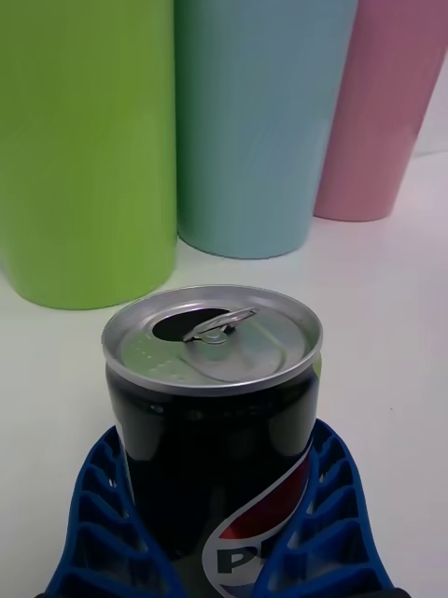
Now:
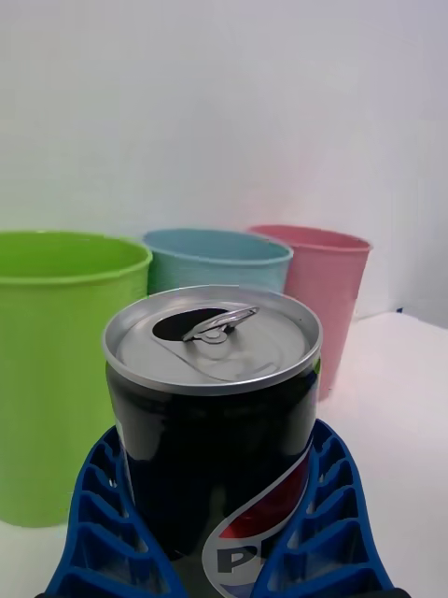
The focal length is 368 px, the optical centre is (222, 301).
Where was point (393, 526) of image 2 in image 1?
out of view
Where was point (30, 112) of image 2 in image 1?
out of view
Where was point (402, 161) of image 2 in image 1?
out of view
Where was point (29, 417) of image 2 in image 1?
[42, 165]
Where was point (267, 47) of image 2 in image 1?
out of view
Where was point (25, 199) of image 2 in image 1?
out of view
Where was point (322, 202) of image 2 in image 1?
out of view
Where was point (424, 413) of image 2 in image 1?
out of view
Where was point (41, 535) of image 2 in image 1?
[79, 317]
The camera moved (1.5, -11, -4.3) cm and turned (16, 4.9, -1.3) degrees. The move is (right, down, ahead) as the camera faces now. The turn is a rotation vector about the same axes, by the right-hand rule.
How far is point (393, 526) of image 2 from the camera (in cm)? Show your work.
Same point in image 1: out of view, so can't triangulate
Depth by eye ≈ 34.0 cm
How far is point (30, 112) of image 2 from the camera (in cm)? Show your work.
Same point in image 1: out of view, so can't triangulate
Depth by eye ≈ 33.7 cm
